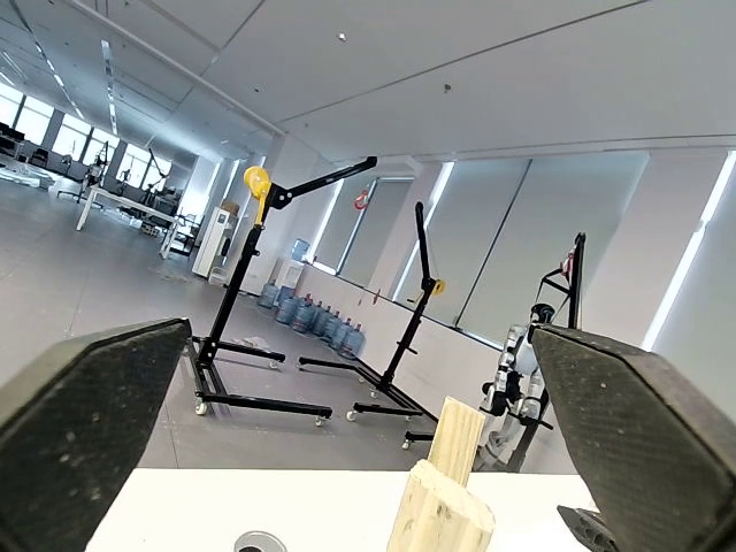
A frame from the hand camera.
pixel <619, 442> depth value (cm): 6.3
pixel <685, 81> depth estimate (cm): 190.8
farther item, pixel <490, 489> vs pixel <94, 465>: pixel <490, 489>
depth reading for pixel <562, 388> (cm): 8.1
dist pixel <619, 442> to pixel <490, 489> (cm): 77.7
camera proximity pixel <731, 66> vs pixel <336, 505>: pixel <336, 505>
direct distance pixel <336, 505>–pixel <731, 66> (cm): 268.5
distance pixel <562, 388> to pixel <685, 81> (cm): 280.2
